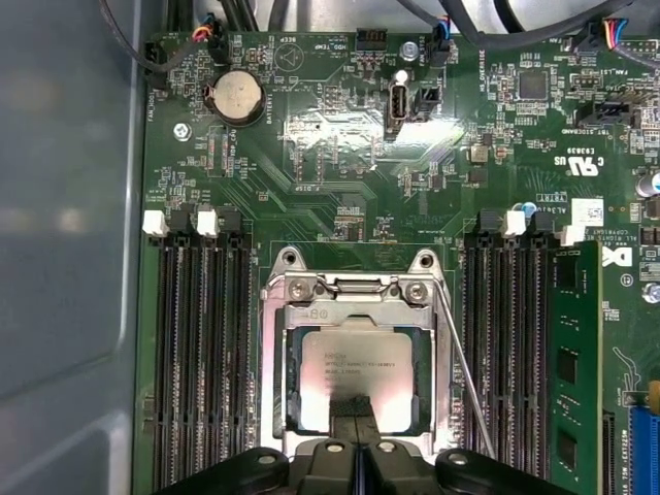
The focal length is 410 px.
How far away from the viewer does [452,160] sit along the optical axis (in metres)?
0.169

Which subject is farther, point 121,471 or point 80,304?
point 121,471

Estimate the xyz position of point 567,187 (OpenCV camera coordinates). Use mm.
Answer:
(99, -27, 168)

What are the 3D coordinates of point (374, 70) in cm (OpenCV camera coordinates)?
(2.0, -7.6, 17.1)

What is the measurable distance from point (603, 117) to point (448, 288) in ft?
0.298

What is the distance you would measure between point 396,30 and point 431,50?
0.030m

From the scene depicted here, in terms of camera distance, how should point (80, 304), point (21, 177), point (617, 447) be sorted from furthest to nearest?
point (617, 447) > point (80, 304) > point (21, 177)

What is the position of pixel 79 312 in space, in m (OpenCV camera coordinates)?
(-0.082, 0.020, 0.135)

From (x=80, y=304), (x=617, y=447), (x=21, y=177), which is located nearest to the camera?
(x=21, y=177)

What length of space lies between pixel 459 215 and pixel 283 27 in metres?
0.117

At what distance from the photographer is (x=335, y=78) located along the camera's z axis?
0.563 ft

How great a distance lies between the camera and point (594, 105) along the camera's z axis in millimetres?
162

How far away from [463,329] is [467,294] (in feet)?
0.046

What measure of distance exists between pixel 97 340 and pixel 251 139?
0.097 meters

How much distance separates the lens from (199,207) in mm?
170

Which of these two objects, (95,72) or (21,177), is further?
(95,72)

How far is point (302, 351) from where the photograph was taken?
6.29 inches

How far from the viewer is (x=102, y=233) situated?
0.482 ft

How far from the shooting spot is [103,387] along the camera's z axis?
14.9cm

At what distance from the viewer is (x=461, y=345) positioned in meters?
0.164

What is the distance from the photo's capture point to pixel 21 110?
108 mm

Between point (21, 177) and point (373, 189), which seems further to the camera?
point (373, 189)
